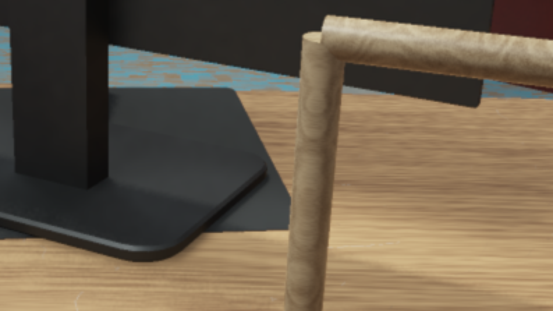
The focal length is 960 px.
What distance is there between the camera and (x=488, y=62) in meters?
0.246

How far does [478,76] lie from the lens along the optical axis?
0.250 metres

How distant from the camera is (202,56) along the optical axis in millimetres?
564

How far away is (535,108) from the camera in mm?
844

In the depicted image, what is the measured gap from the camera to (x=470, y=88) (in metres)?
0.509

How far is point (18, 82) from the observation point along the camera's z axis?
58.9 centimetres

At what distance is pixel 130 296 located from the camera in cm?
50.0
